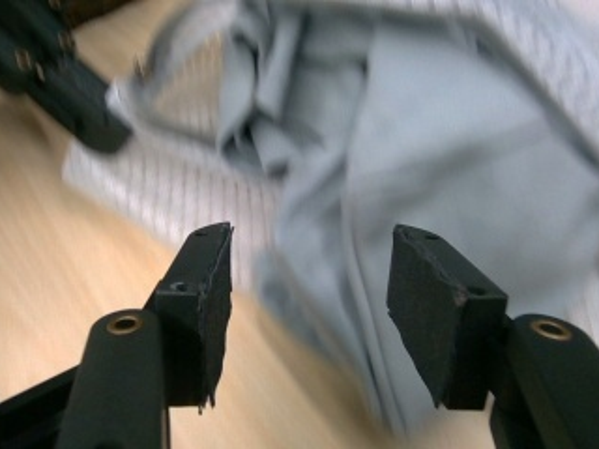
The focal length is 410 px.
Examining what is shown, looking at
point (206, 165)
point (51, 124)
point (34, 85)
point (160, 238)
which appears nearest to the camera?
point (34, 85)

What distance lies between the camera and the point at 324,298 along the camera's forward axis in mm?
152

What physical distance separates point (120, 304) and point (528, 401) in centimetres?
16.0

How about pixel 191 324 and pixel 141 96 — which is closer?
pixel 191 324

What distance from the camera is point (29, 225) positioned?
0.197m

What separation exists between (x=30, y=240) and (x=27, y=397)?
0.162 m

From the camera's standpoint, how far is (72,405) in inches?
1.94

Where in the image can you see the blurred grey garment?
(453, 159)

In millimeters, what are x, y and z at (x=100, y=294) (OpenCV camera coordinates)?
(-90, 32, 177)

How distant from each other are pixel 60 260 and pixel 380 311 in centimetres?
14.8

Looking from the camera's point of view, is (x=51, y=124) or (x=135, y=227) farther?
(x=51, y=124)

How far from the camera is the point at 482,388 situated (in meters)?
0.074

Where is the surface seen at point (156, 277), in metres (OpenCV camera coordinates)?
(-0.065, 0.024, 0.181)

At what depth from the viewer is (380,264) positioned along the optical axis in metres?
0.157

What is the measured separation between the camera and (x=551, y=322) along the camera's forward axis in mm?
69

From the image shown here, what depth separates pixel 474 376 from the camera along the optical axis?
0.074 metres

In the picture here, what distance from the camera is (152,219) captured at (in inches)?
7.78

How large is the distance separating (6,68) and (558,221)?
0.739 feet
